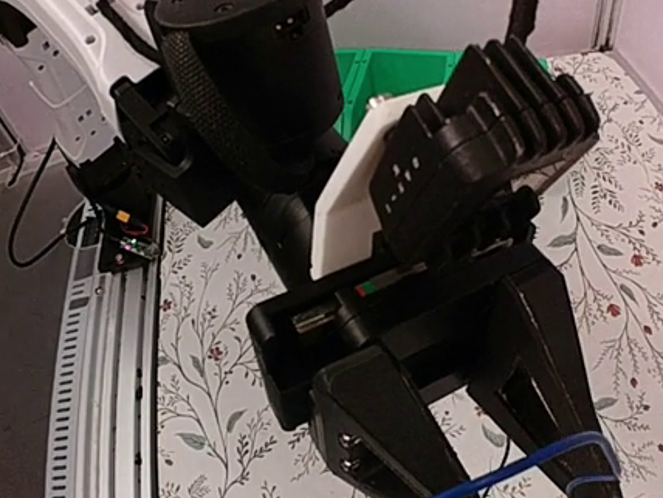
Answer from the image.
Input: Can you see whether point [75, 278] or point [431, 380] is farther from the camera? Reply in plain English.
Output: That would be point [75, 278].
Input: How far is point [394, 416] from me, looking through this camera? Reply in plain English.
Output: That's 5.2 in.
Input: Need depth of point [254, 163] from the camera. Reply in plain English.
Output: Approximately 7.6 in.
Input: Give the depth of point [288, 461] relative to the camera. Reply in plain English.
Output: Approximately 17.6 in.
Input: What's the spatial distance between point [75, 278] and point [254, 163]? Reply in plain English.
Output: ~20.7 in
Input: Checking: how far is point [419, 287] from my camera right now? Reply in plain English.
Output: 6.1 in, roughly.
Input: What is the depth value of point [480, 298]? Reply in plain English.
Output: Estimated at 6.2 in.
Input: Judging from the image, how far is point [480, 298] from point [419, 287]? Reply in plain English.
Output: I'd say 0.8 in.
